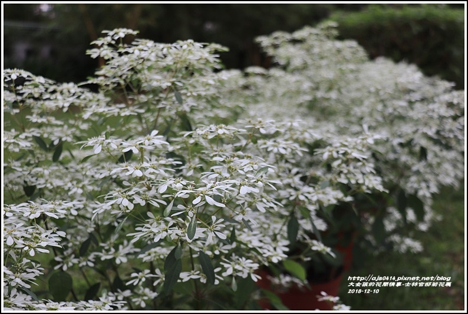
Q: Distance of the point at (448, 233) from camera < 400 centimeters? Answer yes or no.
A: yes
